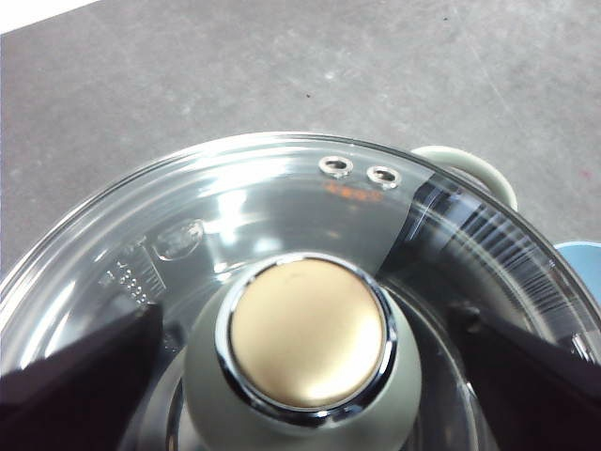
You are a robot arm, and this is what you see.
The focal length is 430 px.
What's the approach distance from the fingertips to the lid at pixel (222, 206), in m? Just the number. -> 0.093
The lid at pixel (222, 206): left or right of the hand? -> left
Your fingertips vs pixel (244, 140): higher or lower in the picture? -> lower
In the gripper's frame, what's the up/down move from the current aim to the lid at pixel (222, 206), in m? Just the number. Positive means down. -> -0.005
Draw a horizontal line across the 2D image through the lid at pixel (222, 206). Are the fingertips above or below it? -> below
